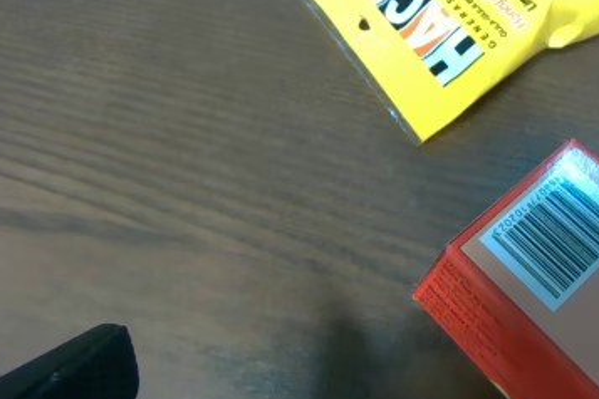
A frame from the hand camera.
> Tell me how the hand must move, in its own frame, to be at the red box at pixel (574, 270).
Right: 5.6 centimeters; down: 2.3 centimeters; forward: 5.4 centimeters
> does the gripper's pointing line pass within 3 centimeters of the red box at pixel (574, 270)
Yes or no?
No
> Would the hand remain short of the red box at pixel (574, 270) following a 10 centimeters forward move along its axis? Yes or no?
No
